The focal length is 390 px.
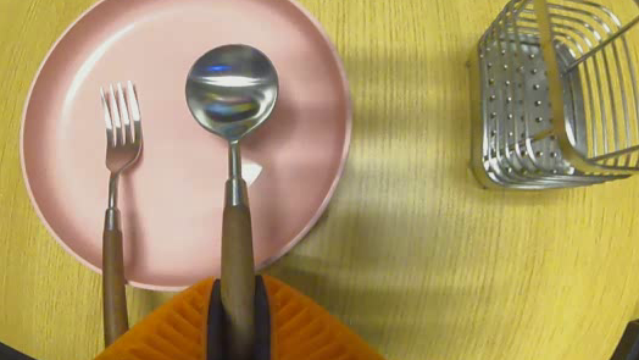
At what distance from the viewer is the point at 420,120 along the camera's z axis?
22.4cm

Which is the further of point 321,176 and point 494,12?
point 494,12

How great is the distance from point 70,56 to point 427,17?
0.24 metres

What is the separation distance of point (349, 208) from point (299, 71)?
0.09 meters

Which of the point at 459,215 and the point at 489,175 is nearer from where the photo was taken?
the point at 489,175

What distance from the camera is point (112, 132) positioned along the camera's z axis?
8.53 inches

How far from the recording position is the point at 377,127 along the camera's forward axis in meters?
0.22

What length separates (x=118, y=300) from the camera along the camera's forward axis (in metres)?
0.17

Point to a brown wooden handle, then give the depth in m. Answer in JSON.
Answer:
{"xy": [239, 260], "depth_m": 0.140}

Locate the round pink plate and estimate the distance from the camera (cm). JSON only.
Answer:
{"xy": [172, 26], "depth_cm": 22.3}

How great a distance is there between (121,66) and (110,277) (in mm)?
153

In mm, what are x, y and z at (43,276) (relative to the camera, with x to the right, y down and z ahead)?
(-182, 87, 215)

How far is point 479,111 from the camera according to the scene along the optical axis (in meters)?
0.21

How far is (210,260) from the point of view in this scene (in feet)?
0.67

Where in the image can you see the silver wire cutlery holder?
(572,79)

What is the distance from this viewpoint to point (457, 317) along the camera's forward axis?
0.21m

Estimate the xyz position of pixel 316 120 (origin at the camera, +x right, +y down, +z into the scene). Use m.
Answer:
(-0.001, -0.037, 0.214)

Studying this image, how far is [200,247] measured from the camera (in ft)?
0.68

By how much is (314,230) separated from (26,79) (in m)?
0.25
